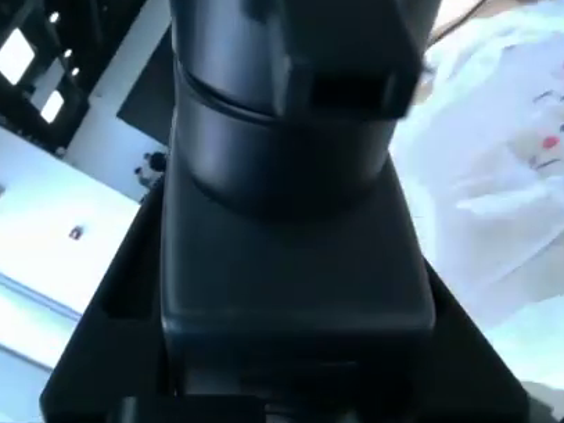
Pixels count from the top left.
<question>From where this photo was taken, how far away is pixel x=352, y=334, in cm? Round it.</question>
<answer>7 centimetres</answer>
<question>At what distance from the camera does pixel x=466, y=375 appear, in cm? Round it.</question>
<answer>8 centimetres</answer>
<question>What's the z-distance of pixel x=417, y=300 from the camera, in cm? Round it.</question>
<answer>7 centimetres</answer>
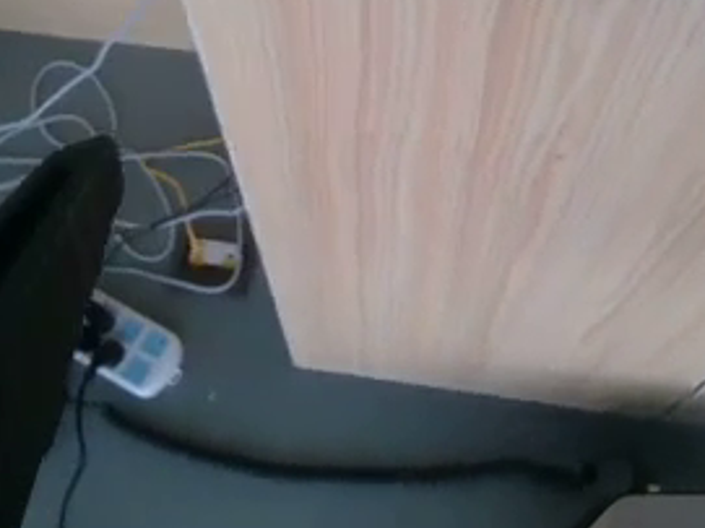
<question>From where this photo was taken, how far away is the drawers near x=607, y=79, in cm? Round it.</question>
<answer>41 centimetres</answer>
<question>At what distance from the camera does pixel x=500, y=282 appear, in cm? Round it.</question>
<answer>65 centimetres</answer>
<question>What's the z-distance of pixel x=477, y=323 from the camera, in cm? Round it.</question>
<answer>74 centimetres</answer>
